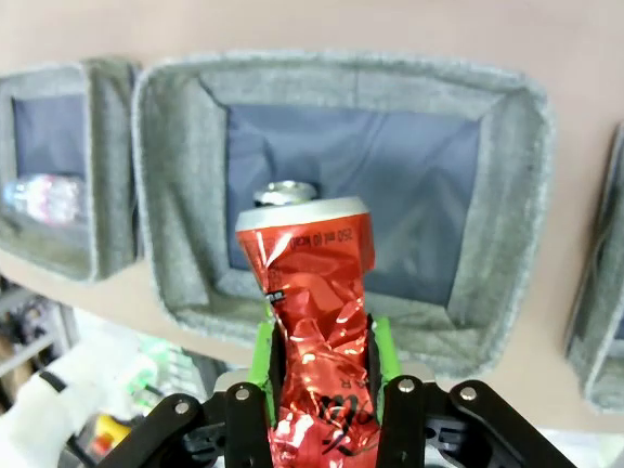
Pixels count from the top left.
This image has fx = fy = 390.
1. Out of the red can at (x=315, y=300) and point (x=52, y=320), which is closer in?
The red can at (x=315, y=300)
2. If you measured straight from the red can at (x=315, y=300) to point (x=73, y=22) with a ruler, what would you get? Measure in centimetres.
44.7cm
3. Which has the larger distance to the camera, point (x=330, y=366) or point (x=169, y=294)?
Point (x=169, y=294)
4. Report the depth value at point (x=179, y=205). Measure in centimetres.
33.6cm
